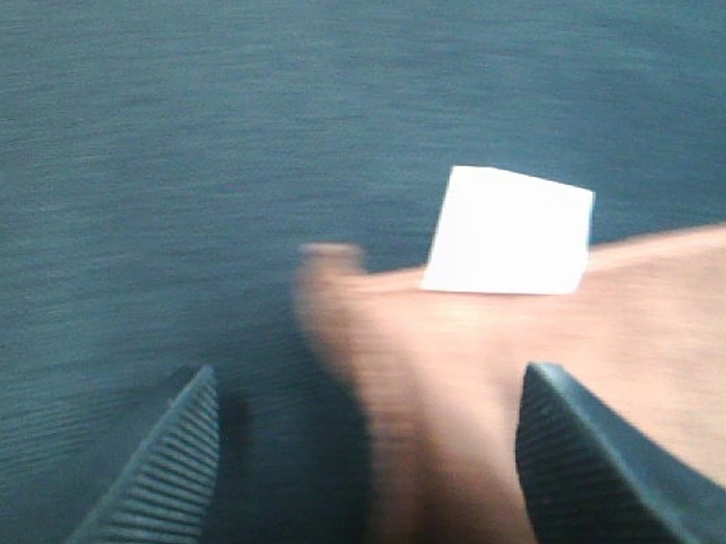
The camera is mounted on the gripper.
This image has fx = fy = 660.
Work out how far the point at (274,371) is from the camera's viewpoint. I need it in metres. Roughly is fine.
Approx. 0.15 metres.
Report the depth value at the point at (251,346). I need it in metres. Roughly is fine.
Approx. 0.16 metres.
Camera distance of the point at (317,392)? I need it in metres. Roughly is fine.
Approx. 0.15 metres.
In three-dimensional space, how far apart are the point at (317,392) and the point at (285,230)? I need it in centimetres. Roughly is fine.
Approx. 5 centimetres.
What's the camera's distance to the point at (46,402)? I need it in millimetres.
Approx. 149 millimetres.
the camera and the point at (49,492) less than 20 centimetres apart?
Yes.
